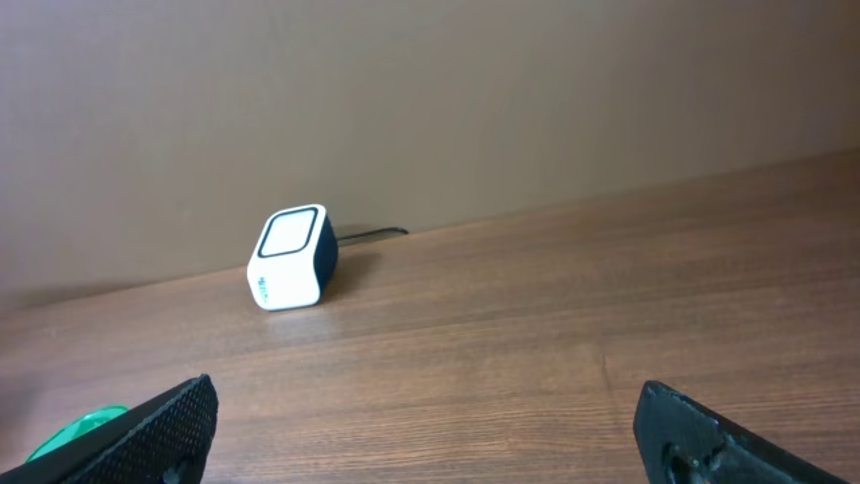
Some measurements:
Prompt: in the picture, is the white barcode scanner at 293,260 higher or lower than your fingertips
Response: higher

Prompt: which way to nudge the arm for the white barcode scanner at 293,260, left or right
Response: left

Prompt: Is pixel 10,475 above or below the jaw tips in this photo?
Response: below

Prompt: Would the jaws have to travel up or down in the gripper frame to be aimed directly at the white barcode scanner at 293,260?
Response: down

